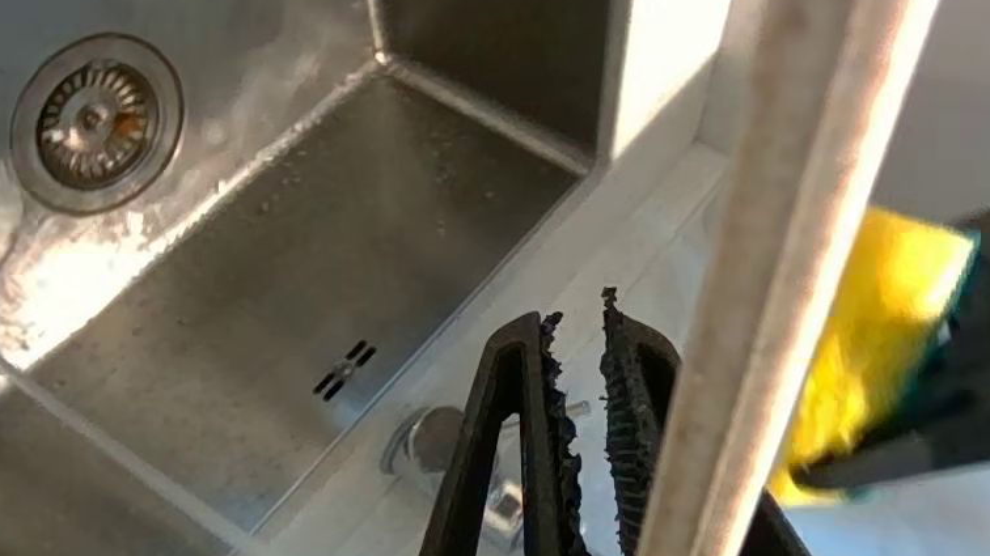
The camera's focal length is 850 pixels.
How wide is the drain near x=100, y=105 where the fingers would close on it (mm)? Approximately 115 mm.
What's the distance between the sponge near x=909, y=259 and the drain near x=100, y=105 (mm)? Approximately 468 mm.
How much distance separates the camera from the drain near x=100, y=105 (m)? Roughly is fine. Estimated at 0.50 m.
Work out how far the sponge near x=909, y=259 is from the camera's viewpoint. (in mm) 212 mm, roughly.
